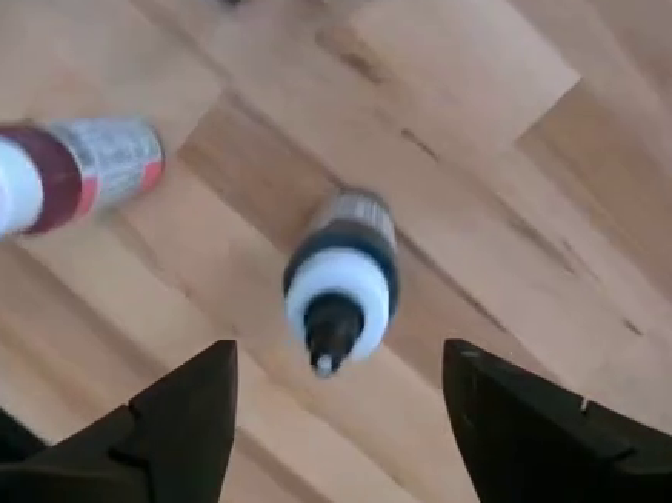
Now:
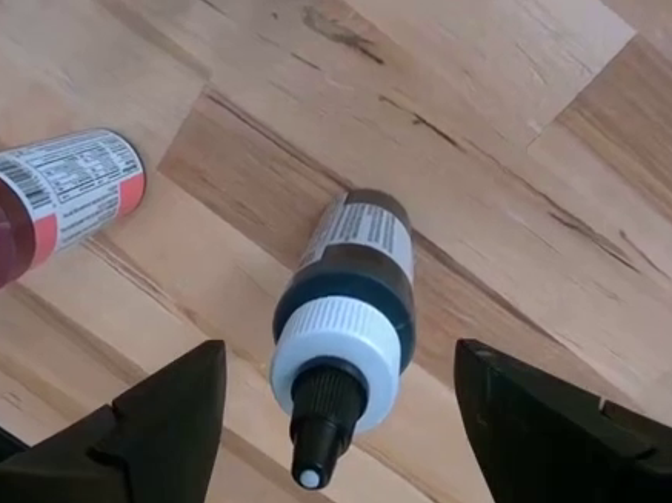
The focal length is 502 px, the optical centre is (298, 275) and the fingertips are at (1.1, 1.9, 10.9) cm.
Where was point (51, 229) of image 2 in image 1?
[93, 189]
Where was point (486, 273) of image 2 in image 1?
[454, 268]
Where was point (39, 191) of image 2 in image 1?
[88, 156]
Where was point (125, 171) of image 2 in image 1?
[148, 153]
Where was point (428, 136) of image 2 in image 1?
[412, 146]
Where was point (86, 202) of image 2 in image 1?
[120, 173]
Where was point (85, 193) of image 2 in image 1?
[119, 165]
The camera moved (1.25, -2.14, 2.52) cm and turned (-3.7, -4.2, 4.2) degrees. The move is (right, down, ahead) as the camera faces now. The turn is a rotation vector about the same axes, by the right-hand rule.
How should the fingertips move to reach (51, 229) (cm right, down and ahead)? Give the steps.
In image 1: (93, 189)
Lens distortion: small
With the camera's turn undone = (93, 189) rotated by (3.7, 4.2, -4.2) degrees = (126, 172)
Shift in x = 126 − 51 = 75 px
Pixels from centre = 126 − 298 = -172 px
Depth = (focal length × move right − pixels from centre × move ahead) ÷ shift = (502 × 1.25 − (-172) × 2.52) ÷ 75 = (627.5 − (-433.44)) ÷ 75 = 1060.94 ÷ 75 = 14.1 cm
Right of the camera = (x − centre x) × depth ÷ focal length = (51 − 298) × 14.1 ÷ 502 = -6.9 cm
Down from the camera = (y − centre y) × depth ÷ focal length = (229 − 275) × 14.1 ÷ 502 = -1.3 cm
Offset = (right, down, depth) − fingertips = (-6.9, -1.3, 14.1) − (1.1, 1.9, 10.9) = (-8.0, -3.2, 3.2) cm
Would the fingertips close on that exact spot? no
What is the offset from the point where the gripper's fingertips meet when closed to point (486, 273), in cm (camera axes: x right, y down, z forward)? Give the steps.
In image 1: (454, 268)
Lens distortion: small
With the camera's turn undone = (454, 268) rotated by (3.7, 4.2, -4.2) degrees = (494, 222)
Shift in y = 222 − 273 = -51 px
Pixels from centre = 222 − 275 = -53 px
Depth = (focal length × move down − pixels from centre × move ahead) ÷ shift = (502 × (-2.14) − (-53) × 2.52) ÷ (-51) = (-1074.28 − (-133.56)) ÷ (-51) = -940.72 ÷ (-51) = 18.4 cm
Right of the camera = (x − centre x) × depth ÷ focal length = (486 − 298) × 18.4 ÷ 502 = 6.9 cm
Down from the camera = (y − centre y) × depth ÷ focal length = (273 − 275) × 18.4 ÷ 502 = -0.1 cm
Offset = (right, down, depth) − fingertips = (6.9, -0.1, 18.4) − (1.1, 1.9, 10.9) = (5.8, -2.0, 7.5) cm
Would the fingertips close on that exact spot? no
